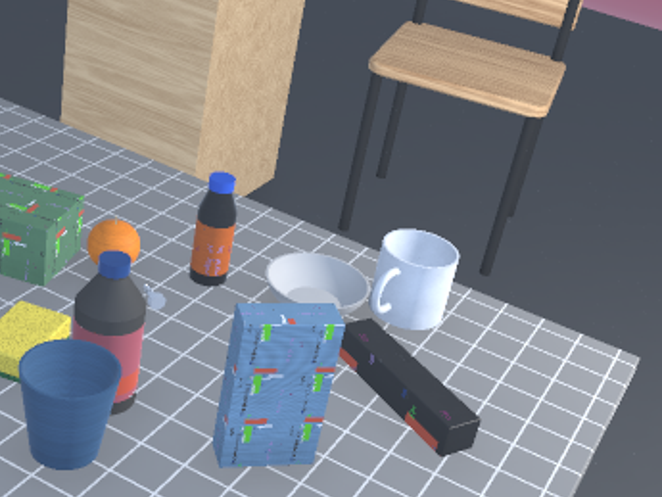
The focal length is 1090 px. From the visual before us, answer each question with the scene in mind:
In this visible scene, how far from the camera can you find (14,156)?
148.7 cm

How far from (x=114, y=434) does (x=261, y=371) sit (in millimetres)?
171

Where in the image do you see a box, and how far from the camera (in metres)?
[277,382], 0.977 metres

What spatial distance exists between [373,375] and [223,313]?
0.196 meters

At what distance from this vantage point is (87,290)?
1.003 m

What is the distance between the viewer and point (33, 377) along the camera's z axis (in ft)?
3.196

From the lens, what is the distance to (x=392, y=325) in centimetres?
129.0

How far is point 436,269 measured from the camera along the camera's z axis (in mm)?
1252

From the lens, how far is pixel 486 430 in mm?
1143

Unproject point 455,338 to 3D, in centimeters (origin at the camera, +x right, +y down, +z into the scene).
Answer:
(14.7, 10.7, 129.1)

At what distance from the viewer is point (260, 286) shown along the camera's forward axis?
1309 mm

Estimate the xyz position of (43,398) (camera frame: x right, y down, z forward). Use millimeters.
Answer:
(-246, 128, 916)

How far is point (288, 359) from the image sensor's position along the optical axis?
967 millimetres
